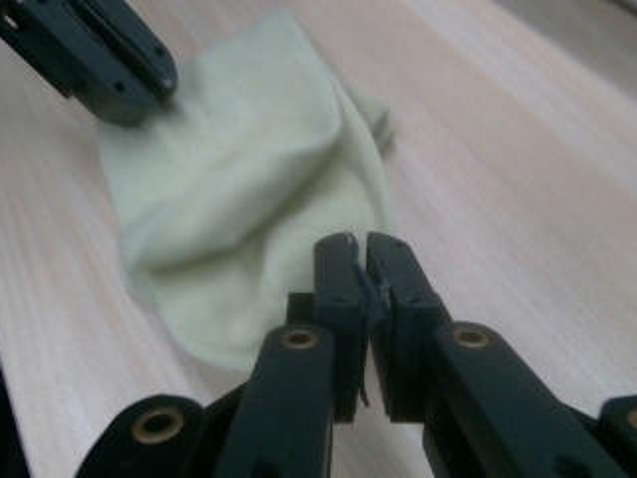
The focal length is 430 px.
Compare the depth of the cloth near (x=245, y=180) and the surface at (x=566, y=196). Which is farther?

The surface at (x=566, y=196)

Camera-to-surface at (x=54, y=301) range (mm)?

About 139 millimeters

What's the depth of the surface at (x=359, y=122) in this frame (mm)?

About 128 millimeters

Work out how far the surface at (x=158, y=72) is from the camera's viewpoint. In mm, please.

About 132 millimeters

